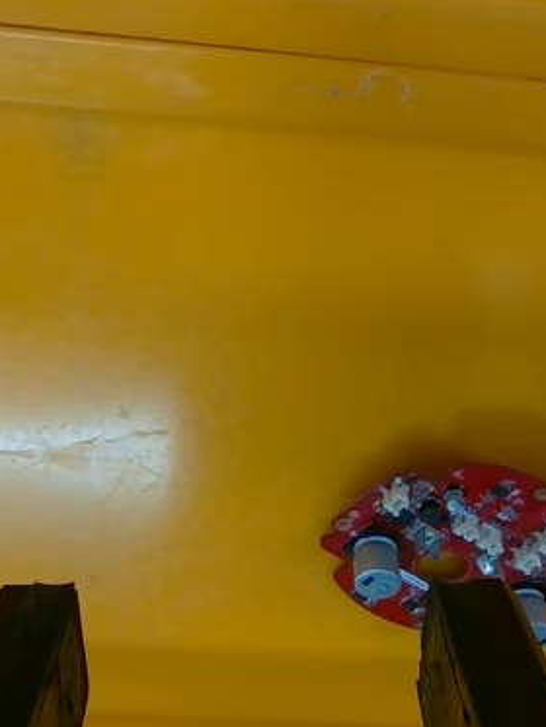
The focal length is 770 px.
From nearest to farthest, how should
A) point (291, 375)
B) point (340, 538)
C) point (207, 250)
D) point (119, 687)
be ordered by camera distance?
1. point (207, 250)
2. point (291, 375)
3. point (340, 538)
4. point (119, 687)

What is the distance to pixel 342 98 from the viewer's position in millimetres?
150

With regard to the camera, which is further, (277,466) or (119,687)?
(119,687)

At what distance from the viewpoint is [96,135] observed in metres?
0.21

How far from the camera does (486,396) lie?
0.27 m

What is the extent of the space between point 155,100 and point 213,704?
10.82 inches

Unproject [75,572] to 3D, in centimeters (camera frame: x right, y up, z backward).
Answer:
(-7.5, -7.7, -30.2)

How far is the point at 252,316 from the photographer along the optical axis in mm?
247

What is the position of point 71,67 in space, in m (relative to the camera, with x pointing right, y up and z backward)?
(-0.040, 0.059, -0.144)

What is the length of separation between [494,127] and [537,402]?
0.453ft

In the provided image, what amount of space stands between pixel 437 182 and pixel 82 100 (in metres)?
0.12

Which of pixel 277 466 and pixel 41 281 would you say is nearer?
pixel 41 281

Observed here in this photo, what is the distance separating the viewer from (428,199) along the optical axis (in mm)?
229

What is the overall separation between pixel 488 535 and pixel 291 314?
4.15 inches

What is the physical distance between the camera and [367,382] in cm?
26.2

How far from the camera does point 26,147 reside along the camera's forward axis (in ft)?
0.70

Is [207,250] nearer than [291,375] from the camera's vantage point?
Yes

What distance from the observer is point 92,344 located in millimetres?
250

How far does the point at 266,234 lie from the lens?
0.23 metres

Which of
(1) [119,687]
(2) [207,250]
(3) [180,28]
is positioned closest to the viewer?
(3) [180,28]

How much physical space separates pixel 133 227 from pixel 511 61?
0.12 m

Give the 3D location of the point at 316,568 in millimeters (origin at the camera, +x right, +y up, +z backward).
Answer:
(16, -76, -305)

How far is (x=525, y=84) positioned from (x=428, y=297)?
10.3 centimetres
